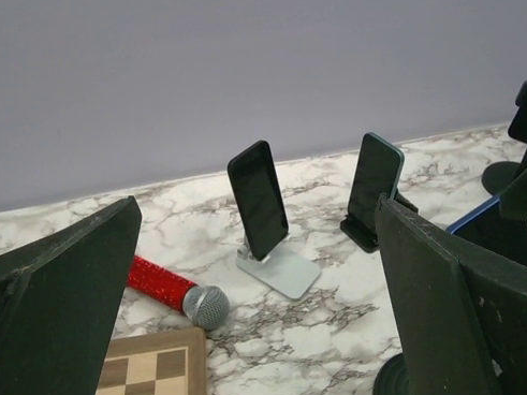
Q1. If only the left half of the picture were blacked out, would the chessboard seen at 154,371 be mostly blacked out too?
A1. Yes

Q2. If the image were flipped top to bottom before planning, on which side, left or right, would the chessboard seen at 154,371 appear?
A2. Left

